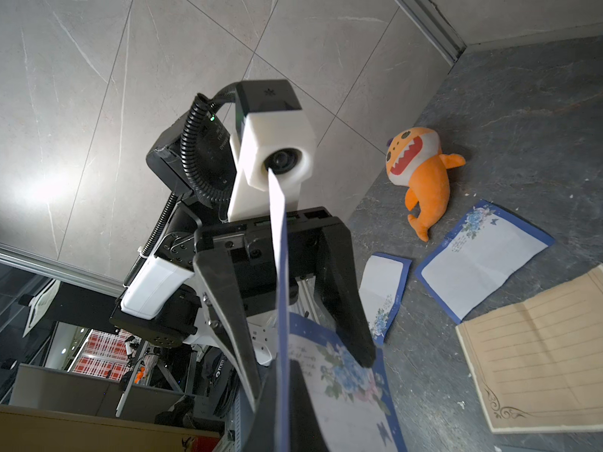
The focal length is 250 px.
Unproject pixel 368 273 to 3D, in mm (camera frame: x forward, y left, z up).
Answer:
(610, -158, -106)

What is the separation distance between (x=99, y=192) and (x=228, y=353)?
0.692 metres

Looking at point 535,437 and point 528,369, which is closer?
point 535,437

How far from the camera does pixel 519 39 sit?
52.0 cm

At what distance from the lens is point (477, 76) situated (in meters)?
0.569

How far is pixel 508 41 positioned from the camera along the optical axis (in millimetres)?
538

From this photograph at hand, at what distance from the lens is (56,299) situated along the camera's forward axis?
720 millimetres

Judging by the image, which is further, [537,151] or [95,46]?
[95,46]

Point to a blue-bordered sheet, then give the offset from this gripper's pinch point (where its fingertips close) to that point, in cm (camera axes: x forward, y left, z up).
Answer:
(480, 254), offset (33.0, -29.2, 0.8)

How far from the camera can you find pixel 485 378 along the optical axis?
1.187 feet

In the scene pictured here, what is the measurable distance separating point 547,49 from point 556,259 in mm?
360

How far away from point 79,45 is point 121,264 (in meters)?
0.509

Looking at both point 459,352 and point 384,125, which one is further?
point 384,125

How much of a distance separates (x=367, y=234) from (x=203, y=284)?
0.577 meters

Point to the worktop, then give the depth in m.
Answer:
[567,137], 0.391 m

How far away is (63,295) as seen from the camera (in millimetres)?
724

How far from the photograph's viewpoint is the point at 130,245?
2.303 feet

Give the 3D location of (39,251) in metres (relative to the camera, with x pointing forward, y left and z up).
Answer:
(0.647, 0.711, -0.063)

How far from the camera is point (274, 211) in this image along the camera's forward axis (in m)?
0.125
